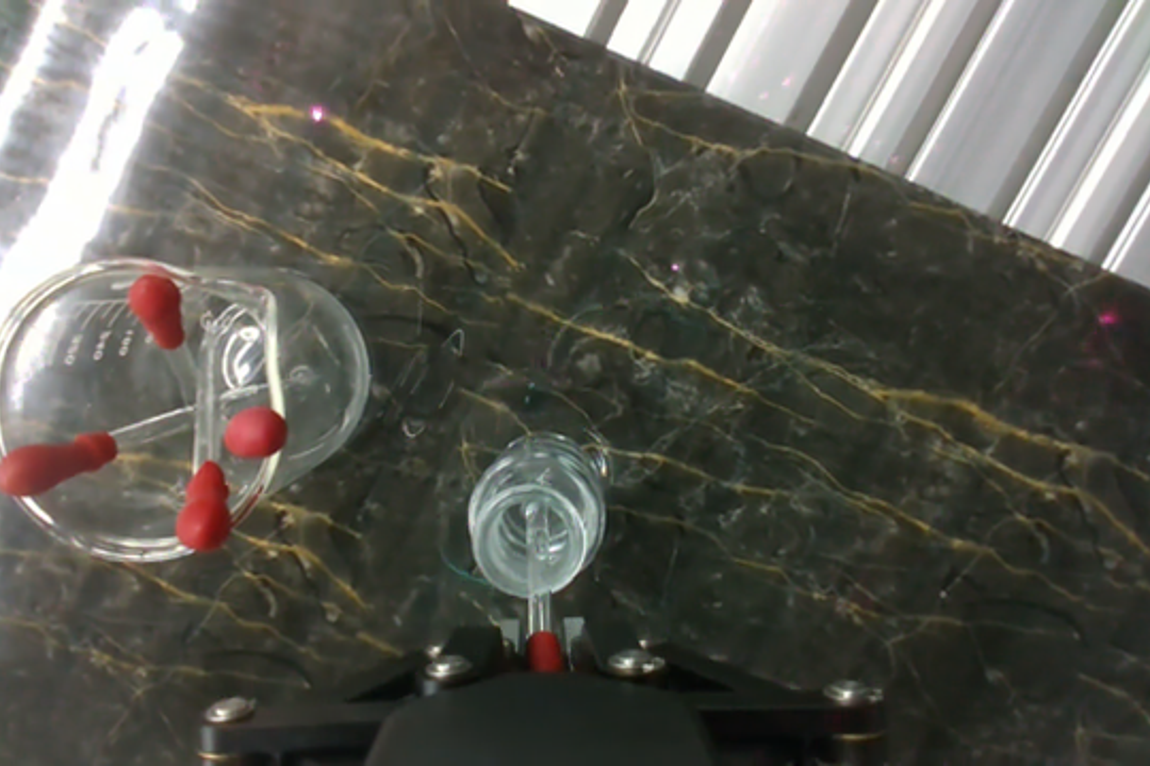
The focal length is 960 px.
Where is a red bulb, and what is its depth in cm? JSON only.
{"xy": [256, 433], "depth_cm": 24.6}
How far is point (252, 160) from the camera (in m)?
0.364
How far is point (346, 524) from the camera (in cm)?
37.8
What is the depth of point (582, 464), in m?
0.336
